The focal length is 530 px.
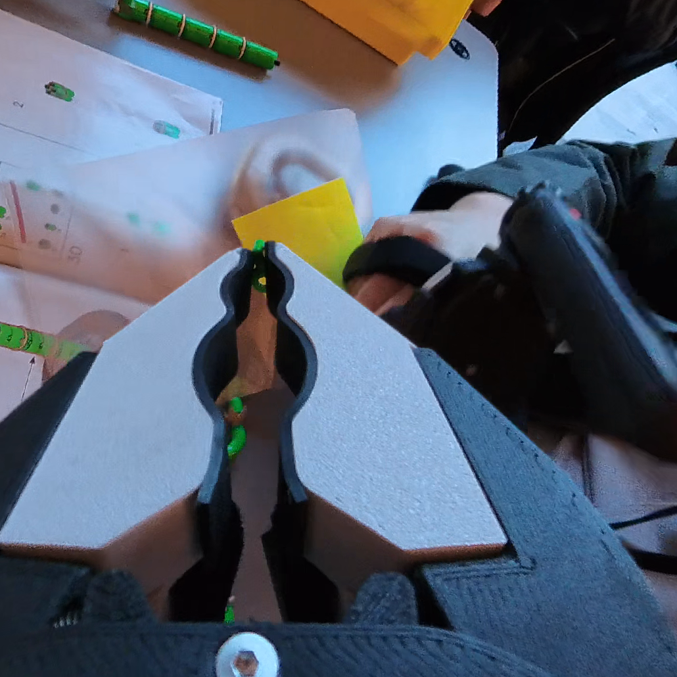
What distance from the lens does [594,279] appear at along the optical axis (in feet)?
0.69

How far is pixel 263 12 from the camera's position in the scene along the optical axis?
0.47 meters

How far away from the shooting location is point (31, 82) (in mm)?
306

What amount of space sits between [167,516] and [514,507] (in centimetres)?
4.5

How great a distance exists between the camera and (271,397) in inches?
12.90

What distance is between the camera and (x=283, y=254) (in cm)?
12.4

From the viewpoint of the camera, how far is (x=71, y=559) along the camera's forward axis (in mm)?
62

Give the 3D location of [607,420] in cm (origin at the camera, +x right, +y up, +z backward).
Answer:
(8.4, -2.5, -18.9)

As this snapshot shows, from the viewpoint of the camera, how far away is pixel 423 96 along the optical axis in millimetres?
570

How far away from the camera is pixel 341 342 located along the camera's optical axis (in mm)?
99

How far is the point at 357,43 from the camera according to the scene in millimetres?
538

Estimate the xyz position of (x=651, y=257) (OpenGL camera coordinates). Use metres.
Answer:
(0.238, 0.067, -0.454)

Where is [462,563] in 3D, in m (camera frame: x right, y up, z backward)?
(0.014, -0.026, -0.068)
